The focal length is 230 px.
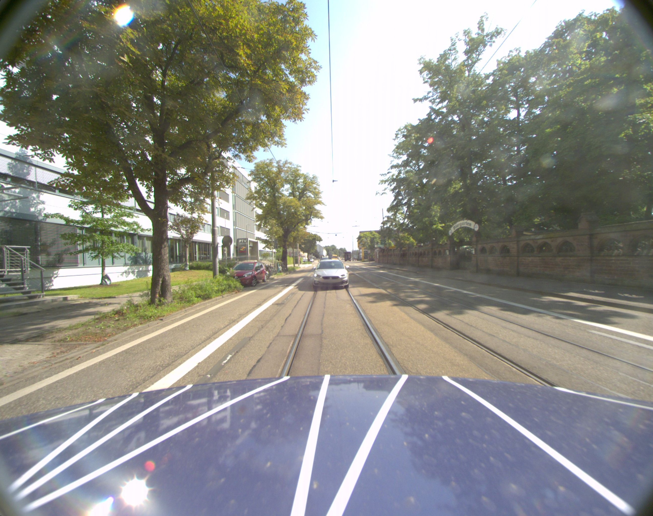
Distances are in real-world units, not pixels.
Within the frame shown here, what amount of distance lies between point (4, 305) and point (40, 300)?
85 cm

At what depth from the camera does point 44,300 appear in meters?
9.66

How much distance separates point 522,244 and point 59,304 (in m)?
21.7

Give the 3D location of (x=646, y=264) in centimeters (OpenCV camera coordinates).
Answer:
(1040, 13, 749)

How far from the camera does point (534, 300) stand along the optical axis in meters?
7.79

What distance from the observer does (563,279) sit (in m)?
10.1

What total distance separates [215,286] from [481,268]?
54.3 feet

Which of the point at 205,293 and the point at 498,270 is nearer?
the point at 205,293

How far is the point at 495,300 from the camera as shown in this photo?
7.93 m

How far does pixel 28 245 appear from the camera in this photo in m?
12.2

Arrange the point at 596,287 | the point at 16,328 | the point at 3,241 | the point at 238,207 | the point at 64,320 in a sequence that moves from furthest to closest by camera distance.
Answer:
the point at 238,207, the point at 3,241, the point at 596,287, the point at 64,320, the point at 16,328

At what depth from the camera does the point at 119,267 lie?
56.9ft

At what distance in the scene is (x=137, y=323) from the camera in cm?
628

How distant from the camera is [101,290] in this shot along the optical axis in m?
12.4

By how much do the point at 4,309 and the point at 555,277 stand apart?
21.8 m

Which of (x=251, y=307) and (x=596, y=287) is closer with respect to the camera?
(x=251, y=307)

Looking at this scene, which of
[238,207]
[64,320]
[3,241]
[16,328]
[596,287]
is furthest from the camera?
[238,207]

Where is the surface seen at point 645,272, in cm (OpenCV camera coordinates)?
(1041, 40, 750)

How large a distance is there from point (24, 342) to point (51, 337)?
0.37 meters

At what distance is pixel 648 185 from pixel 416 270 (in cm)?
1432

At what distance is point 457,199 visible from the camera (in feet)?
62.1

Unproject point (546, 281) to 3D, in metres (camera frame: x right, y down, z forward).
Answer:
(10.45, 0.99, 10.95)

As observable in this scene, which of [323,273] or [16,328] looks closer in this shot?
[16,328]
